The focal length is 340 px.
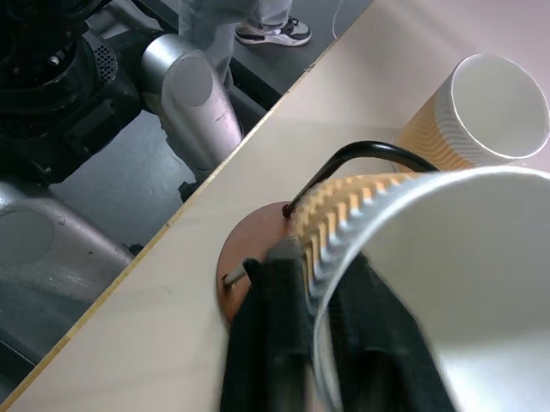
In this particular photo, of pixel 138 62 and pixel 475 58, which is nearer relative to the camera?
pixel 475 58

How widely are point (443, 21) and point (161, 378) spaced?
39.7 centimetres

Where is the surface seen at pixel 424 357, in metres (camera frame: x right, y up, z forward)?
(0.027, -0.026, 0.058)

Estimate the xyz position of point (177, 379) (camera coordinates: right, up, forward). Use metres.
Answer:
(-0.059, -0.111, 0.215)

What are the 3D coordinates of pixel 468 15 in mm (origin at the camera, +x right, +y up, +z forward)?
(203, 195, 342)

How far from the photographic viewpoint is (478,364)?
114 millimetres

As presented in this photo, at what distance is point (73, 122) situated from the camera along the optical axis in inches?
11.58

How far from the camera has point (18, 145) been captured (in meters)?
0.28

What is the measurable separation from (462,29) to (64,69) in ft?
1.21

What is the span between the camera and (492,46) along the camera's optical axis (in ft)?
1.10

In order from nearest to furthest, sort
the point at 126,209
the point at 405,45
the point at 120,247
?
the point at 405,45
the point at 120,247
the point at 126,209

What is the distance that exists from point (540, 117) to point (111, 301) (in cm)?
29.9

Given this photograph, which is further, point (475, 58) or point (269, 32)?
point (269, 32)

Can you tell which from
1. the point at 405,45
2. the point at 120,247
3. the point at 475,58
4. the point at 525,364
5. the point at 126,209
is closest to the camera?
the point at 525,364

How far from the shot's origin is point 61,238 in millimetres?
352

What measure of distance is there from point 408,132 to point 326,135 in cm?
6.2

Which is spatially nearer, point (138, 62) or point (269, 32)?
point (138, 62)

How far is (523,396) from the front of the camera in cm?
10.8

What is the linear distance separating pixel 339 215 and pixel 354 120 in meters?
0.23

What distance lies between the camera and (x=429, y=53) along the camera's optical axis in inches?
12.57

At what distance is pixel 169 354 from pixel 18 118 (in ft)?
0.74

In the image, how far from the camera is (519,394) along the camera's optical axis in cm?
10.8

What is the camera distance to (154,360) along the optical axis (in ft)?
0.70
